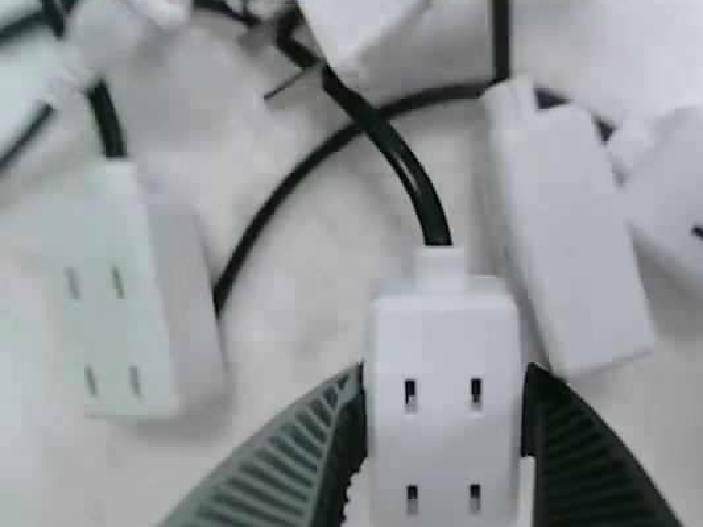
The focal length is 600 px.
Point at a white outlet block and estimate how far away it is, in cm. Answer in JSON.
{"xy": [442, 428], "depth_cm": 10.9}
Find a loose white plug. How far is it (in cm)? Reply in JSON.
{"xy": [350, 16], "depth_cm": 10.8}
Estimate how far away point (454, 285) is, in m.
0.111
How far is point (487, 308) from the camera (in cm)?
10.6
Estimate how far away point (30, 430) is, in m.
0.153
